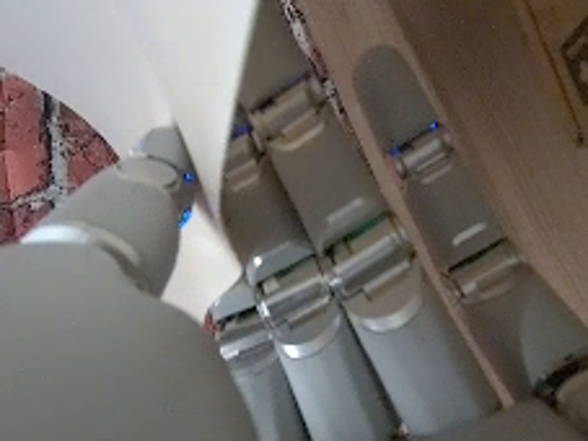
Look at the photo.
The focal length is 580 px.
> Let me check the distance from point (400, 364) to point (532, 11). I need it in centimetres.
12.1 centimetres
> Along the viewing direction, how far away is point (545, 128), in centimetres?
28.9 centimetres
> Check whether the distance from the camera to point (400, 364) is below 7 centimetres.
No
